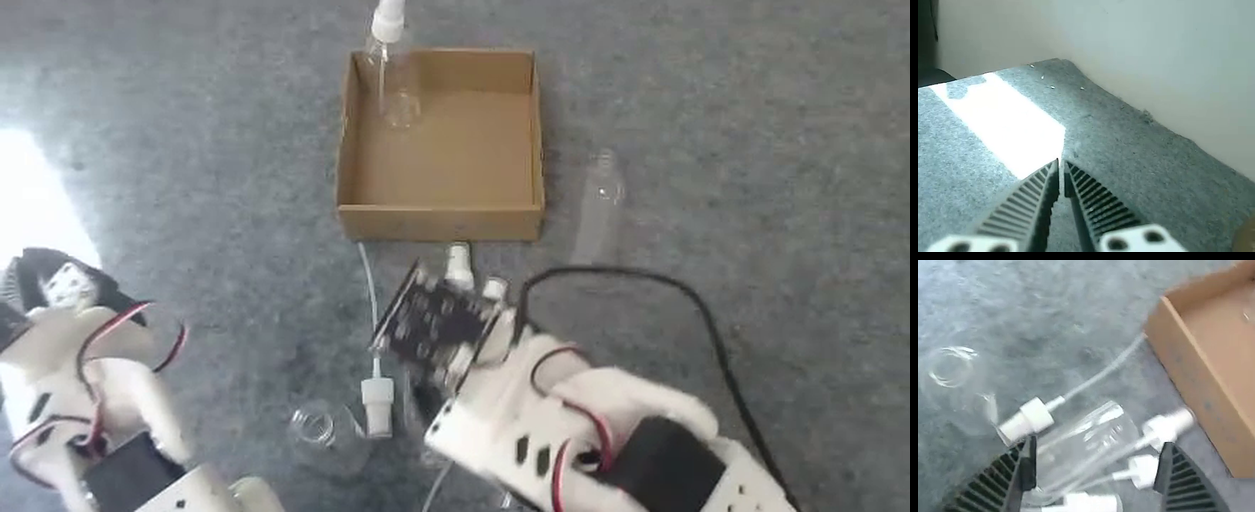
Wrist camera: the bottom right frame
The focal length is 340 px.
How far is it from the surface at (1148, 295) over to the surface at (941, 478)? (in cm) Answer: 25.2 cm.
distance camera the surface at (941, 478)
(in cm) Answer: 25.2 cm.
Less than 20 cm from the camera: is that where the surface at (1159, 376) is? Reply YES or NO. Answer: NO.
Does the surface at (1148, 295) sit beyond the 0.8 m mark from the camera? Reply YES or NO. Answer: NO.
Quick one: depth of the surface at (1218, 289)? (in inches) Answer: 13.6 in.
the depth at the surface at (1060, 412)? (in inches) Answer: 11.2 in.
